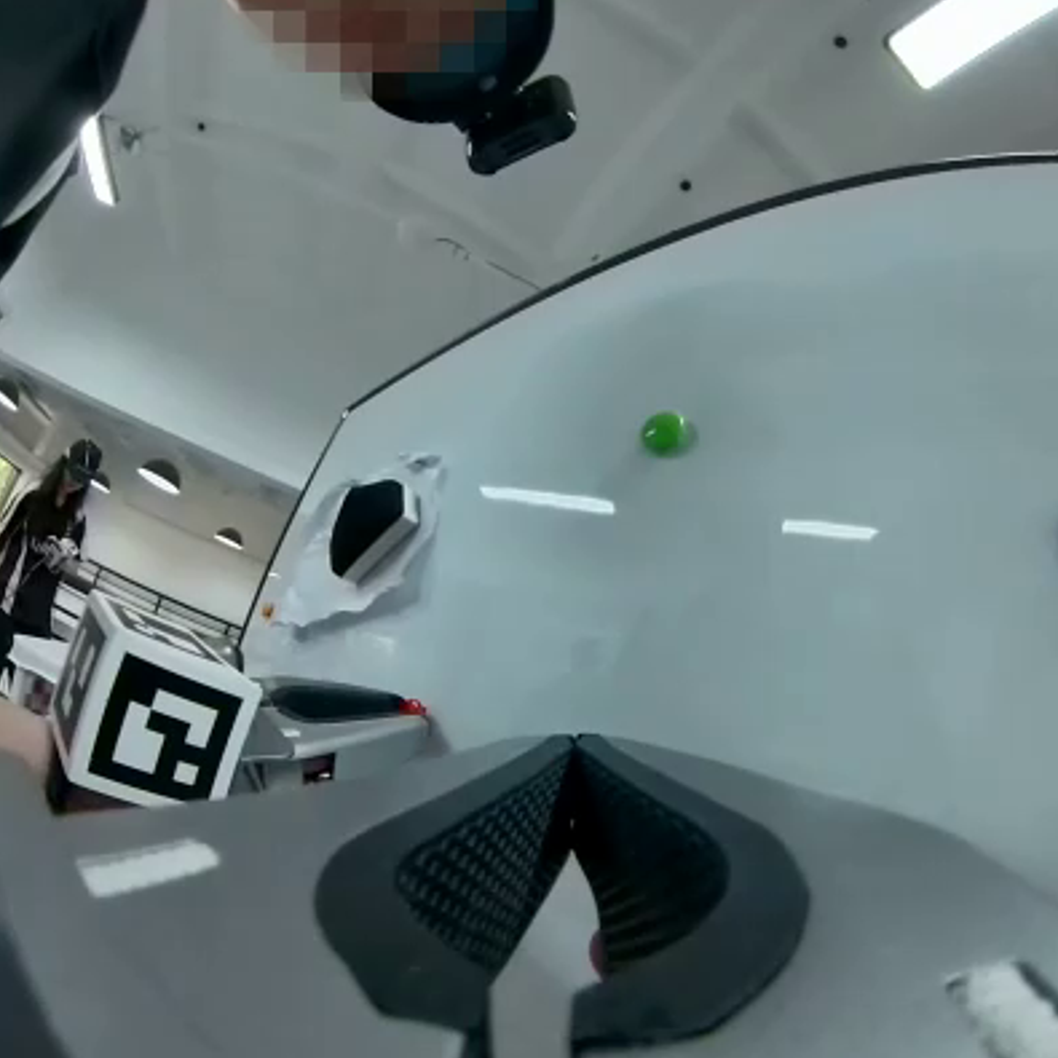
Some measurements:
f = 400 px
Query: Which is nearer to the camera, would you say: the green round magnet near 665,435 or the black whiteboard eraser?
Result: Of the two, the green round magnet near 665,435 and the black whiteboard eraser, the one nearest the camera is the green round magnet.
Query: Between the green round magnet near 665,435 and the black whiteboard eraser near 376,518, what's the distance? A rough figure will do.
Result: Straight-line distance, the green round magnet near 665,435 to the black whiteboard eraser near 376,518: 29 centimetres.
